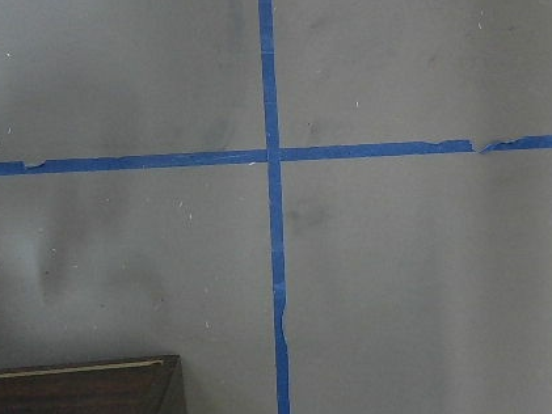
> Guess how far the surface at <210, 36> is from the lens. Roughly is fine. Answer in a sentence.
The camera sees the surface at <210, 36> at a depth of 46cm.
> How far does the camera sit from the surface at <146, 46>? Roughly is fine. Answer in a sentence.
Relative to the camera, the surface at <146, 46> sits at a depth of 46cm.
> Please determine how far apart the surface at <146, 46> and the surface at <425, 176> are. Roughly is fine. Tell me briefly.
Straight-line distance, the surface at <146, 46> to the surface at <425, 176>: 23cm.
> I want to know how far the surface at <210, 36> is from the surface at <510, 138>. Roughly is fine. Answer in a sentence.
In the real scene, the surface at <210, 36> and the surface at <510, 138> are separated by 24cm, point to point.
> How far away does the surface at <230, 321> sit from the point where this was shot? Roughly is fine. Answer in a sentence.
The distance from the camera to the surface at <230, 321> is 48cm.
